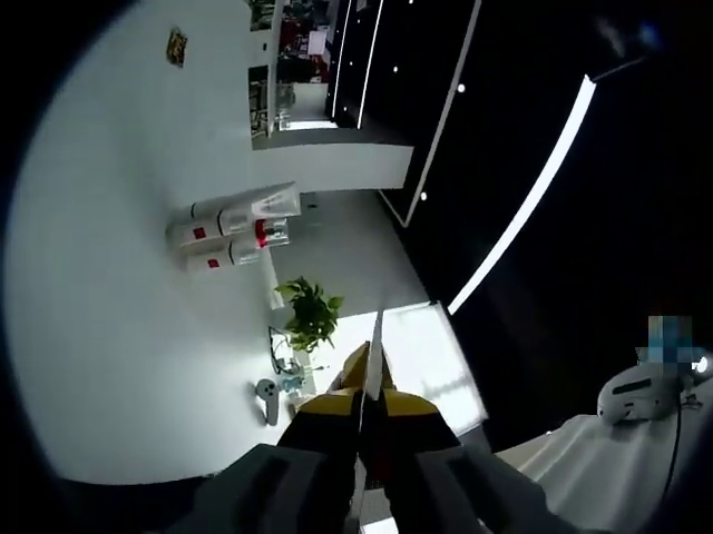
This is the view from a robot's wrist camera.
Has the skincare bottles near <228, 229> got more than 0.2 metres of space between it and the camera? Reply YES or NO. YES
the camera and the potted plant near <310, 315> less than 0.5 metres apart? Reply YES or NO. NO
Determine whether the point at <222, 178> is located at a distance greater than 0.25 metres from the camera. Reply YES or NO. YES
